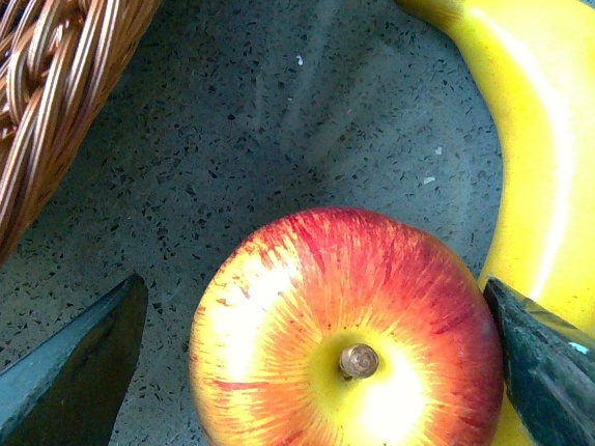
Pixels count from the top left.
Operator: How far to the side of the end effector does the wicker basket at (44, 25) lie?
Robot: Just about 5.1 centimetres left.
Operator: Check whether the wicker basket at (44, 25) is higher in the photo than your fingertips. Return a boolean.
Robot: True.
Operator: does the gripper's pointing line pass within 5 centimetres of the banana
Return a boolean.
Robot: false
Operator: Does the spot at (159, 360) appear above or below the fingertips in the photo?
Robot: In the photo, the spot at (159, 360) is below the fingertips.
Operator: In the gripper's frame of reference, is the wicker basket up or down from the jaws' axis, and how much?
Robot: Target offset 6.0 centimetres up.
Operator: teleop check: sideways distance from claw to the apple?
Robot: My estimate is 0.4 centimetres right.
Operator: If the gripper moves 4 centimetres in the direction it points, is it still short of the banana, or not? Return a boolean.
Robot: true
